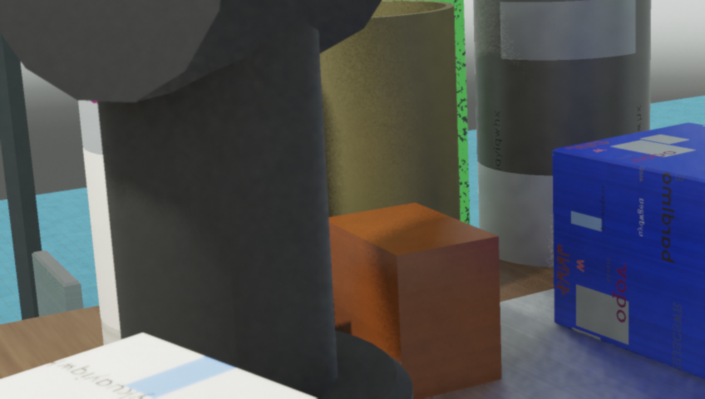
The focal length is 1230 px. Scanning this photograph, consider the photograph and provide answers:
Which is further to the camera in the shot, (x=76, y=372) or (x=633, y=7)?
(x=633, y=7)

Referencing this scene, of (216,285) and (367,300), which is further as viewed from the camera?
(367,300)

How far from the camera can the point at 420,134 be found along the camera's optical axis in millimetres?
458

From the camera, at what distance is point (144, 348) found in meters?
0.225

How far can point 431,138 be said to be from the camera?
462mm

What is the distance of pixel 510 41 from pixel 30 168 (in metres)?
2.520

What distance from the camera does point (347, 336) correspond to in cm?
35.0

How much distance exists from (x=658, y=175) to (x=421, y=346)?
0.308ft

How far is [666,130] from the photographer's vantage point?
0.458 metres

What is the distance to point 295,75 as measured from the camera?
0.943 feet

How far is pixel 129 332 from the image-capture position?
303 mm

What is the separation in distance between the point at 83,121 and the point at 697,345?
0.216 m

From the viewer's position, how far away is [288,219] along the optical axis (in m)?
0.292

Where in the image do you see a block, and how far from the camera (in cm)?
[420,293], 38.4 cm

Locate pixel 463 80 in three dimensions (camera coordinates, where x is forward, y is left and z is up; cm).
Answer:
(287.2, -25.9, 27.8)

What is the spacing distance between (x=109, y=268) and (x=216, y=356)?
0.144 meters

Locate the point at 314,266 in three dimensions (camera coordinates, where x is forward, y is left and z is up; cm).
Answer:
(30.1, 0.9, -1.6)

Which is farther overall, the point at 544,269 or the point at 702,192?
the point at 544,269
